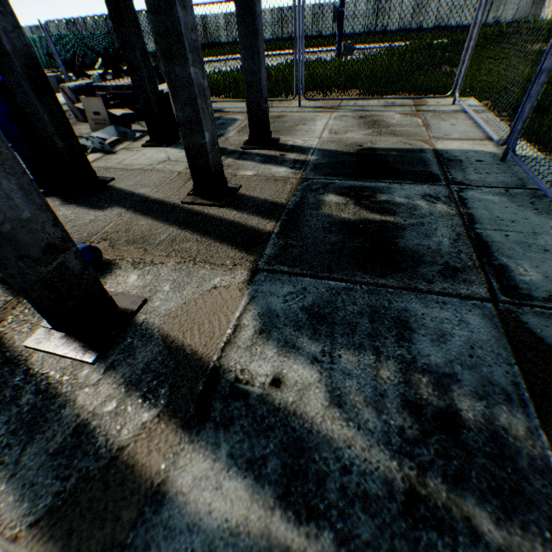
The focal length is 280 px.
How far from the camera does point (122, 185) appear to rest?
4.16 m

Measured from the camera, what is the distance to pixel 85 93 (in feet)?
23.9

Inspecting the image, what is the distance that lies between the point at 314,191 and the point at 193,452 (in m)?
3.14

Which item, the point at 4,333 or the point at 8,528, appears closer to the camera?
the point at 8,528

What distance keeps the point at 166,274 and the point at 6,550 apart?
5.94ft

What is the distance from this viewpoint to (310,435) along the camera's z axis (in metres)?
1.47

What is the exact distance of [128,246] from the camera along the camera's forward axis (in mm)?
2928

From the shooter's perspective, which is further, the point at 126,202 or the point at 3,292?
the point at 126,202

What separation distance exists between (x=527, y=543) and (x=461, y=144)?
5.20 meters

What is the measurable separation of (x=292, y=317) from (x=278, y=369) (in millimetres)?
432

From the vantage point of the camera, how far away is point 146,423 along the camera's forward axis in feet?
5.15

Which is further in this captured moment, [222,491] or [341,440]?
[341,440]

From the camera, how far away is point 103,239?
121 inches

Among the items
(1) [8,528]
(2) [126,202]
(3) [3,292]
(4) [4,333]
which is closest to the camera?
(1) [8,528]

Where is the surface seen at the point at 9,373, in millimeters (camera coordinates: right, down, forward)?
(-1794, 660, 1861)

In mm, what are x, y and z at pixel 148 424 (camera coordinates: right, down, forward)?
(-719, 841, 1561)

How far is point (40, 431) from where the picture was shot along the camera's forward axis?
1568 mm

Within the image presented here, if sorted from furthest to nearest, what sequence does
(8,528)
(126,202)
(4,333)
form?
(126,202) > (4,333) > (8,528)

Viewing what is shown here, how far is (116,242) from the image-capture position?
9.82ft

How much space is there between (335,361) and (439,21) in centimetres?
4315

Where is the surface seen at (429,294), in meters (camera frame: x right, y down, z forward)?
(1.20, 0.15, 2.16)

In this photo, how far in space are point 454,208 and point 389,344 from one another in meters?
2.14

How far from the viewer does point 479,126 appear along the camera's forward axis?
4805mm
